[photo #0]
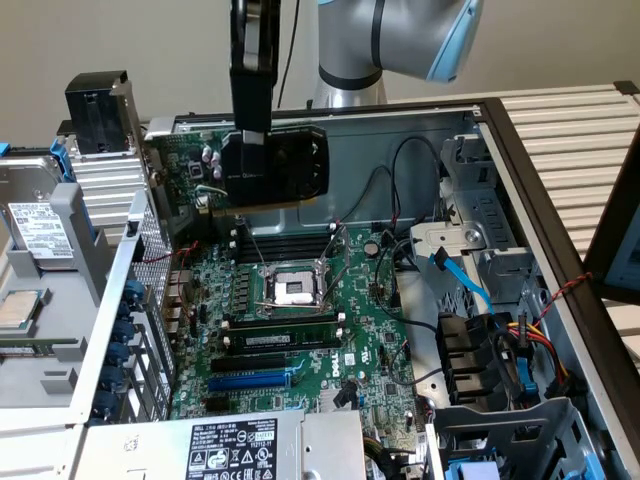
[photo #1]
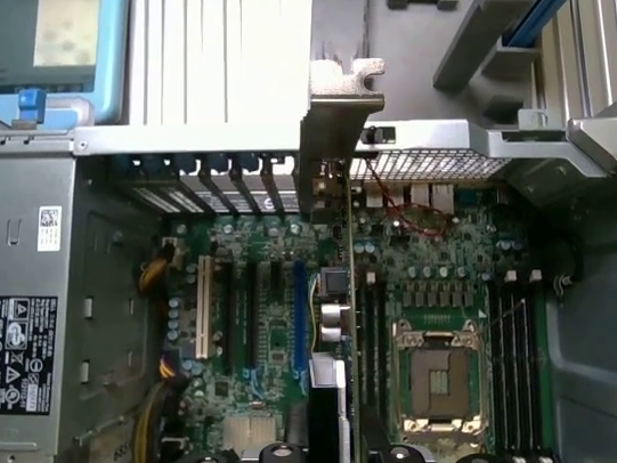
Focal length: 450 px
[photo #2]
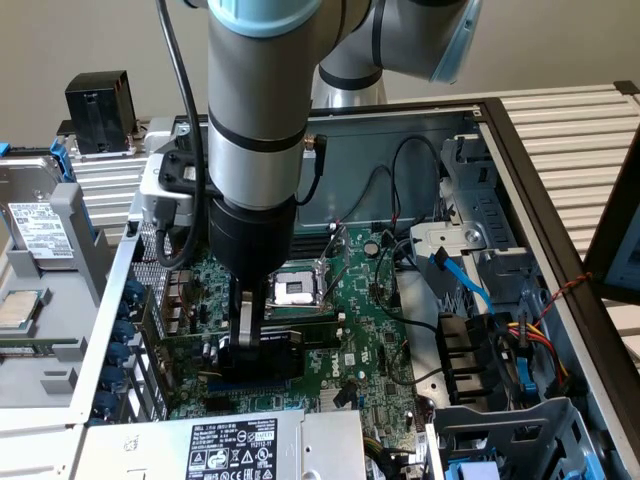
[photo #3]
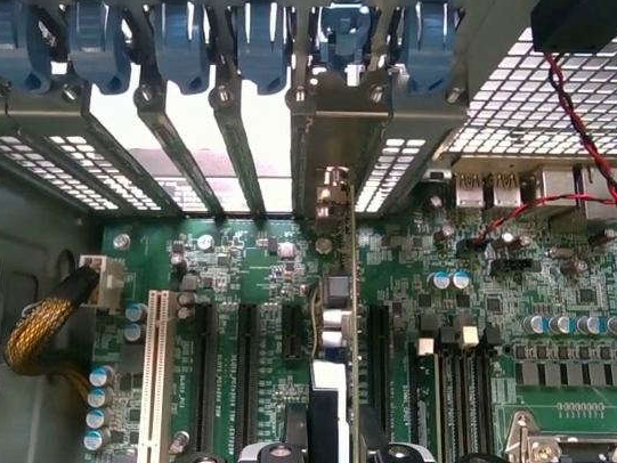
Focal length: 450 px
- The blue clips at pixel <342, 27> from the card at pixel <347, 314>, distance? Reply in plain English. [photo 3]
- A string stretched from the blue clips at pixel <342, 27> to the card at pixel <347, 314> would measure 3.5 inches.
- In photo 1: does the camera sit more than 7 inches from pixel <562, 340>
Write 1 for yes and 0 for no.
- 1
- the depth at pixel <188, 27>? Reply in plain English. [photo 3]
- Pixel <188, 27> appears at a camera distance of 4.0 inches.
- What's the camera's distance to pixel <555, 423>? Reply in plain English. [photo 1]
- Pixel <555, 423> is at a depth of 14.1 inches.
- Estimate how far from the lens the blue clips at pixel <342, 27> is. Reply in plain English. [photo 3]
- The blue clips at pixel <342, 27> appear at a camera distance of 4.1 inches.
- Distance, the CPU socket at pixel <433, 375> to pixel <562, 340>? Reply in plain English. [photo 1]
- The direct distance between the CPU socket at pixel <433, 375> and pixel <562, 340> works out to 4.1 inches.
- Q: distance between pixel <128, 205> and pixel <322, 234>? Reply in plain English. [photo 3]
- Going straight from pixel <128, 205> to pixel <322, 234> covers 3.6 inches.
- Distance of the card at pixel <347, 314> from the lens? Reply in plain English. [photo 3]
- The z-distance from the camera to the card at pixel <347, 314> is 6.0 inches.
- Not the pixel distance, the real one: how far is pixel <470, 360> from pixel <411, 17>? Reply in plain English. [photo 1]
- Pixel <411, 17> lies at a distance from pixel <470, 360> of about 12.7 inches.
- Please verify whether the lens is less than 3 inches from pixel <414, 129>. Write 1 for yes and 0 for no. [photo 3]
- 0
